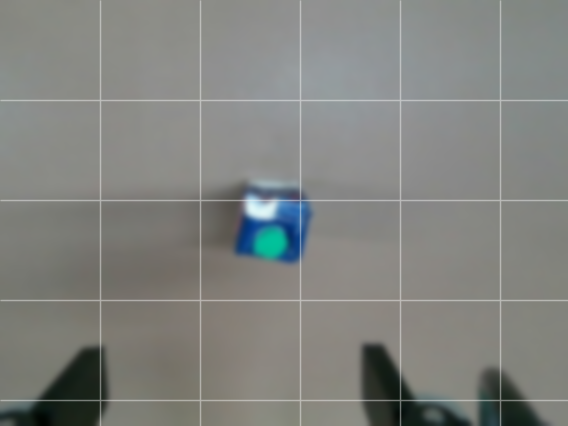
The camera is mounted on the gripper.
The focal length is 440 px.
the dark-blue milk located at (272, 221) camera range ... 0.435m.
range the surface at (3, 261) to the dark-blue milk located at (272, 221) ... 0.454m.
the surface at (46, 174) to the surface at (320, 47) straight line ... 0.432m.
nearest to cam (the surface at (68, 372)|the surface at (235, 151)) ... The surface at (68, 372).
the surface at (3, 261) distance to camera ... 0.626m.
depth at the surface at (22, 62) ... 0.575m.
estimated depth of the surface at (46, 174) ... 0.606m.
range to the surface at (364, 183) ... 0.639m.
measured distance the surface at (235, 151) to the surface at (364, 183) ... 0.193m.
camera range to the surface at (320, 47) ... 0.598m.
